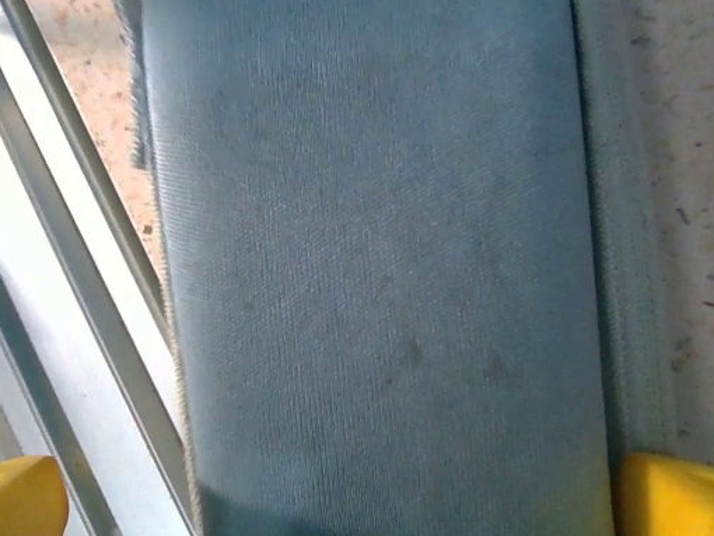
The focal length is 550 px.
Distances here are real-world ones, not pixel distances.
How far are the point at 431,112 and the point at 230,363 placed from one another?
0.051 m

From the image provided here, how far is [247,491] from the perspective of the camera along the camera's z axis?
0.280ft

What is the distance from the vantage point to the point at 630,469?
0.292 ft

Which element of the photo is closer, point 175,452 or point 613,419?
point 613,419

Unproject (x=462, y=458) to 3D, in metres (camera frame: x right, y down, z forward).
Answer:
(0.016, 0.029, 0.085)

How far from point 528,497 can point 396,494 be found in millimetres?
20

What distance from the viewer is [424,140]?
87 millimetres

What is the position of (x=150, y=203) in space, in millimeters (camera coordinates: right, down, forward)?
(-52, -16, 135)

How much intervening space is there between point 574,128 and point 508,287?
0.029 metres

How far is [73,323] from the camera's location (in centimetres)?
14.1

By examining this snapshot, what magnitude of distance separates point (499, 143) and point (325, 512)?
64 millimetres

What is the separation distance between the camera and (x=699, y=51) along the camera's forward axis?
0.352ft

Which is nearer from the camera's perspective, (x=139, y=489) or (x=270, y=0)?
(x=270, y=0)

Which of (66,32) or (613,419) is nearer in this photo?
(613,419)

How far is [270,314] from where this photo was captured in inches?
3.38

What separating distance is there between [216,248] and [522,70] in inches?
2.23

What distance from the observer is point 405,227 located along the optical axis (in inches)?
3.40

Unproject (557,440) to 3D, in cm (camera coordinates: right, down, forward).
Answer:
(3.1, 2.7, 8.6)

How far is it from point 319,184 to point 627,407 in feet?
0.214

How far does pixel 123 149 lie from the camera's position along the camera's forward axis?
0.136 metres

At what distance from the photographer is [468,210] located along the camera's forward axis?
0.087 metres
